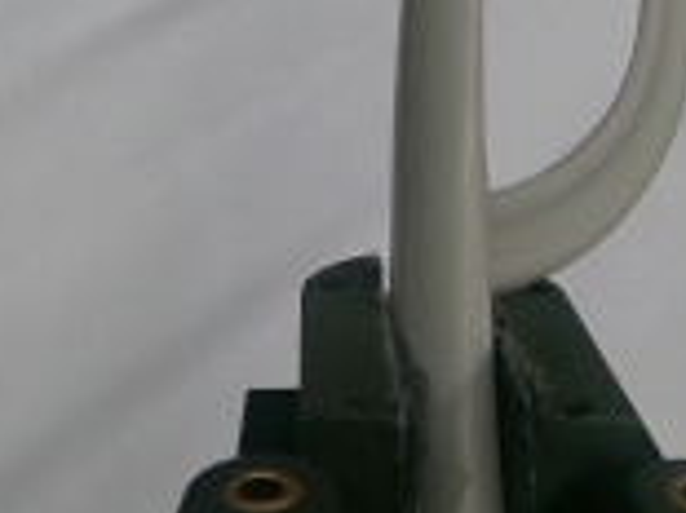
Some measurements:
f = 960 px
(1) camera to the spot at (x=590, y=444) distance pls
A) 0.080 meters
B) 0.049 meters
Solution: A)
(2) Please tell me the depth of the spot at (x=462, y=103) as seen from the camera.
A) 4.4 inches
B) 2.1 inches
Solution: A)
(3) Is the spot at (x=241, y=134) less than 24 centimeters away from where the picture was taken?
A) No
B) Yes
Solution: A)
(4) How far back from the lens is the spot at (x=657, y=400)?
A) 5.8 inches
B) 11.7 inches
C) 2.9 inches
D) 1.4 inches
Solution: B)
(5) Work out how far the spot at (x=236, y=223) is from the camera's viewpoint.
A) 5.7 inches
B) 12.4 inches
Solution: B)
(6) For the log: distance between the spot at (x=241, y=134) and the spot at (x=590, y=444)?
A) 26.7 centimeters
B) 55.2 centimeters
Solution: A)
